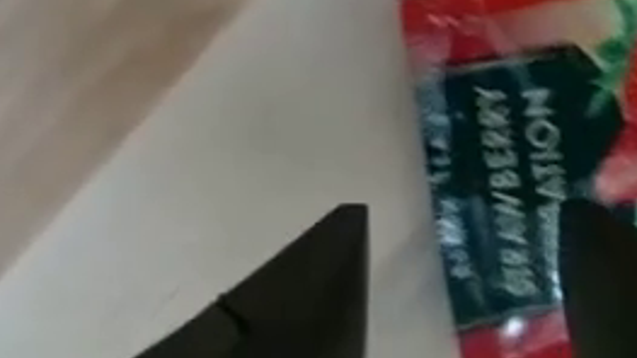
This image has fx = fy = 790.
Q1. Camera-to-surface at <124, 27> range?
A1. 113 millimetres.

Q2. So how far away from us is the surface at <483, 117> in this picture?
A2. 108 millimetres.

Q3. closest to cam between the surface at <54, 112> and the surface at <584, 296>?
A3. The surface at <584, 296>.

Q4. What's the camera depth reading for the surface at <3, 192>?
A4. 126 millimetres.

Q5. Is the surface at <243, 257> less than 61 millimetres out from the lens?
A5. No.

